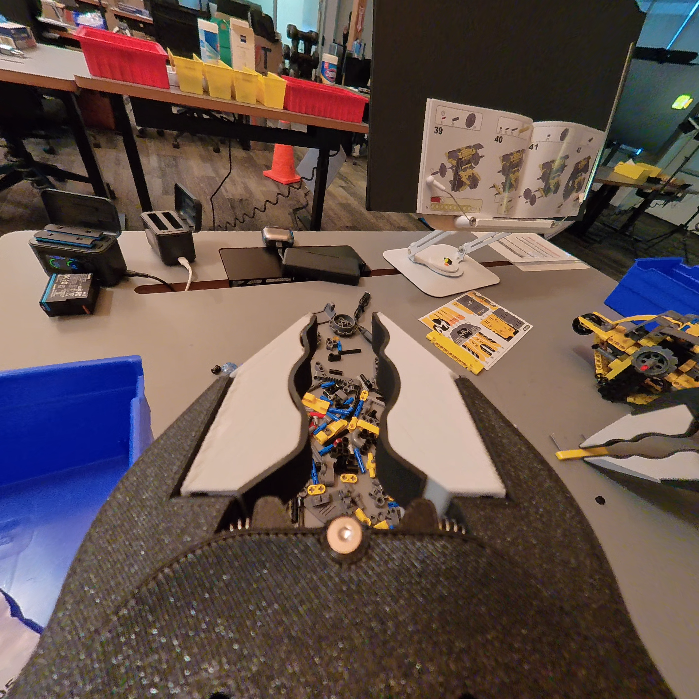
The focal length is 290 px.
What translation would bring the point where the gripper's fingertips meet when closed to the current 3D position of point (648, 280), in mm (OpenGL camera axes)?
(590, 122, -426)

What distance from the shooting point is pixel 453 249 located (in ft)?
2.285

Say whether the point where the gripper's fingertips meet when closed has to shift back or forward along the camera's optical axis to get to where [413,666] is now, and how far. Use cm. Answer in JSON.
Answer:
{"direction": "back", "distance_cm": 11.4}

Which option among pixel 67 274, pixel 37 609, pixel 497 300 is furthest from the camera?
pixel 497 300

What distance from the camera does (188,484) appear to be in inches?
2.53

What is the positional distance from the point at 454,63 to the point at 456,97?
3.2cm

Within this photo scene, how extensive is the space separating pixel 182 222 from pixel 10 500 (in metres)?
0.372

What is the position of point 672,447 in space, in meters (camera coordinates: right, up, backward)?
(0.427, -0.130, -0.387)

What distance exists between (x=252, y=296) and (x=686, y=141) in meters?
7.286

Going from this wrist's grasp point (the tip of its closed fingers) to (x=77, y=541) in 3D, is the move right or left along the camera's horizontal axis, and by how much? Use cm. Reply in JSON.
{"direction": "left", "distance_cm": 18.5}

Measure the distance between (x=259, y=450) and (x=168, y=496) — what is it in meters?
0.020

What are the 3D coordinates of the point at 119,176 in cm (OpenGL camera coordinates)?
(-179.0, 134.7, -228.6)

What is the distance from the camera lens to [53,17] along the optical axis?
7.541ft

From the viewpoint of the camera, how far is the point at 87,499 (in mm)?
216

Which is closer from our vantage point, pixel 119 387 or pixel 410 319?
pixel 119 387

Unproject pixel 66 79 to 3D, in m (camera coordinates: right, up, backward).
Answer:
(-0.963, 0.920, -0.998)

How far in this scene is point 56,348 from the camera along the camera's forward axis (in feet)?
0.987

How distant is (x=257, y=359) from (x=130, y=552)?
0.200 feet

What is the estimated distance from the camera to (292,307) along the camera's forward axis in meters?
0.427

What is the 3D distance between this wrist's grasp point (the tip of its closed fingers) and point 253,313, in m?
0.282

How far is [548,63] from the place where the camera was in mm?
394

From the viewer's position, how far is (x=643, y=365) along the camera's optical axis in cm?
34.6

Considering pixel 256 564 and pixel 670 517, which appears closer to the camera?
pixel 256 564

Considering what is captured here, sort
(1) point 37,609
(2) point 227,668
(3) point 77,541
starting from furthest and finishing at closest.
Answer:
1. (3) point 77,541
2. (1) point 37,609
3. (2) point 227,668

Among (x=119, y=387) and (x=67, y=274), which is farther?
(x=67, y=274)

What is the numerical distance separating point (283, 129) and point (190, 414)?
1776 mm

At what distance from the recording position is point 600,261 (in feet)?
10.309
